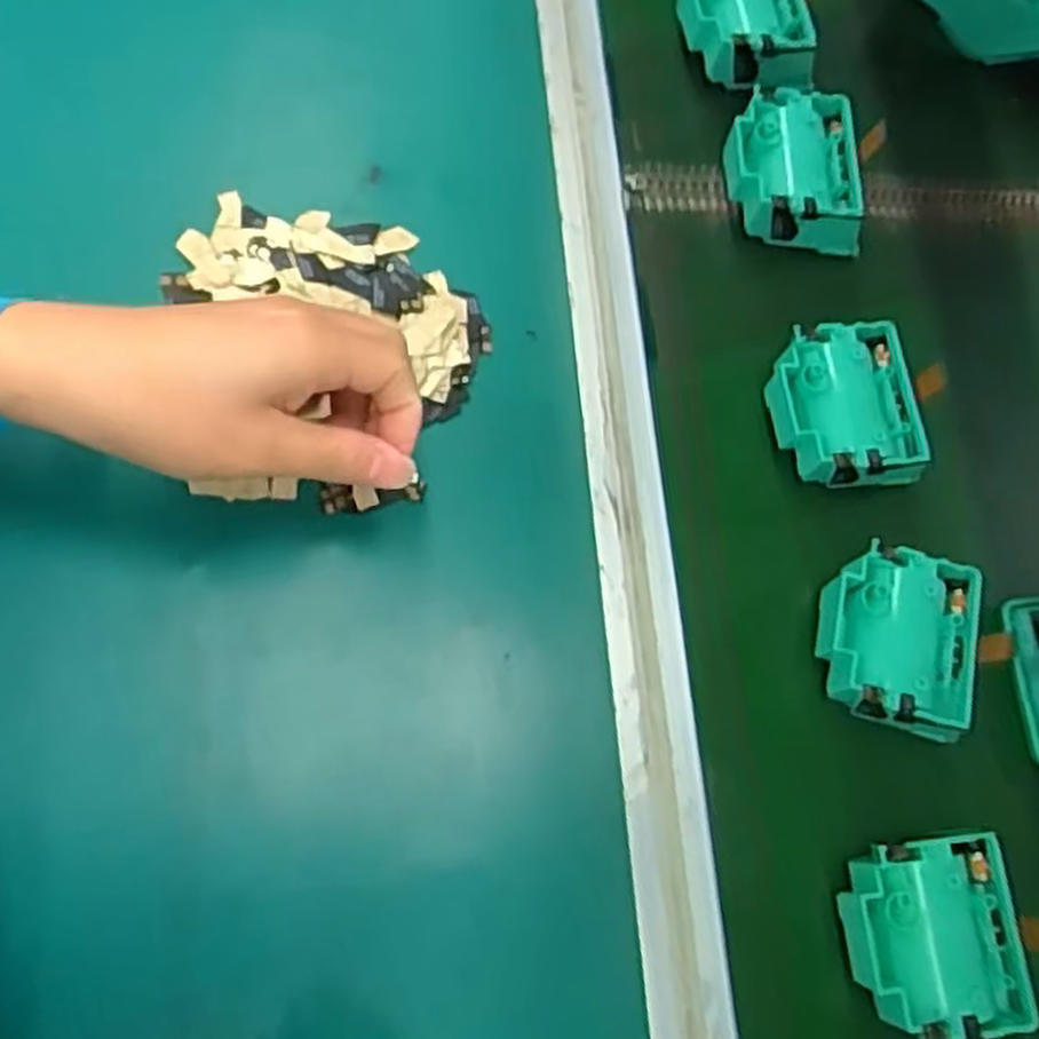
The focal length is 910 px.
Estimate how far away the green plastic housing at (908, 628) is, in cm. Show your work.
Edge pixels: (903, 546), (903, 731)
Actual size ≈ 8.5 cm
Size in pixels = 731 − 546 = 185 px
Distance = focal length × actual size ÷ size in pixels = 910 × 8.5 ÷ 185 = 41.8 cm
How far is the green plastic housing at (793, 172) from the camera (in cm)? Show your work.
Edge pixels: (792, 87), (792, 248)
Actual size ≈ 8.6 cm
Size in pixels = 248 − 87 = 161 px
Distance = focal length × actual size ÷ size in pixels = 910 × 8.6 ÷ 161 = 48.6 cm
